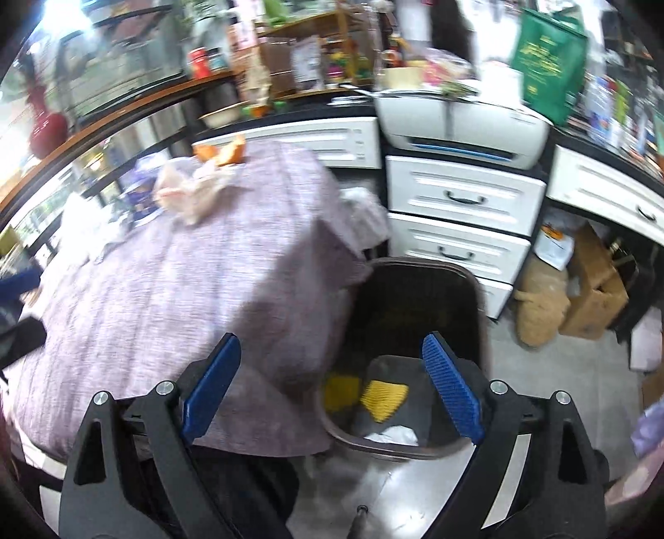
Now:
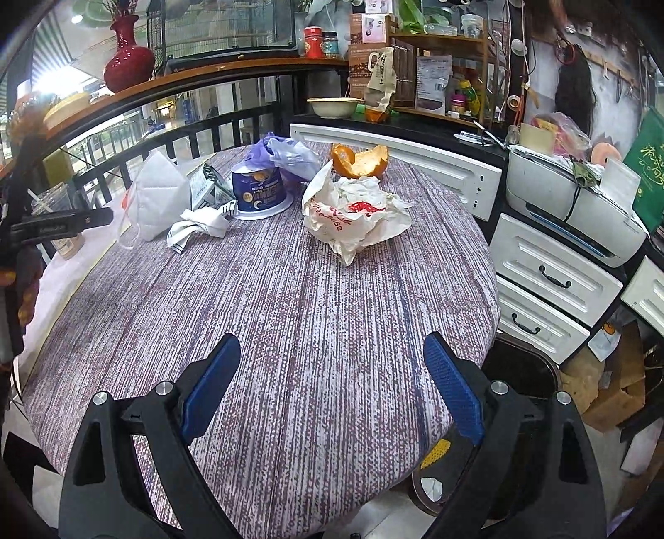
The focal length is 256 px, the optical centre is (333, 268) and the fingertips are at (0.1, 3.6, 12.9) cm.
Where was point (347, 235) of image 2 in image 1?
[187, 204]
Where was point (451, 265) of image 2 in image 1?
[275, 198]
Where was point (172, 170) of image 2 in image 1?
[89, 207]
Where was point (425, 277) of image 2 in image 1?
[249, 213]
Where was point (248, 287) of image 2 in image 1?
[132, 265]
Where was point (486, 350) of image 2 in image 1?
[288, 246]
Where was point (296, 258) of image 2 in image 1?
[165, 234]
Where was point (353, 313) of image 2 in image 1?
[189, 253]
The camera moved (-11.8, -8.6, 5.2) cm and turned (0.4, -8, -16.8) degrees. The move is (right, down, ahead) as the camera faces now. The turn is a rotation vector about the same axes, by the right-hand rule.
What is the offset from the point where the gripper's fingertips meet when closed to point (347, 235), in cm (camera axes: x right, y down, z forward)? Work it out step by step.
In image 1: (187, 204)
Lens distortion: too large to triangulate
Depth by eye ≈ 21.9 cm
Right of the camera = (x - centre x) * depth / focal length = (347 - 333) * 21.9 / 256 = 1.2 cm
Down from the camera = (y - centre y) * depth / focal length = (235 - 268) * 21.9 / 256 = -2.8 cm
From the fingertips = (right, down, depth) - fingertips = (1.2, -2.8, 21.9) - (0.1, 3.6, 12.9) = (1.1, -6.4, 9.0) cm
Would the fingertips close on that exact spot? no
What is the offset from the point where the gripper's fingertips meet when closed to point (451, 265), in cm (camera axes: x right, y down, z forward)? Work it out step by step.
In image 1: (275, 198)
Lens distortion: too large to triangulate
Depth by eye ≈ 23.5 cm
Right of the camera ≈ 11.7 cm
Down from the camera ≈ -0.3 cm
From the fingertips = (right, down, depth) - fingertips = (11.7, -0.3, 23.5) - (0.1, 3.6, 12.9) = (11.6, -3.9, 10.6) cm
Would the fingertips close on that exact spot? no
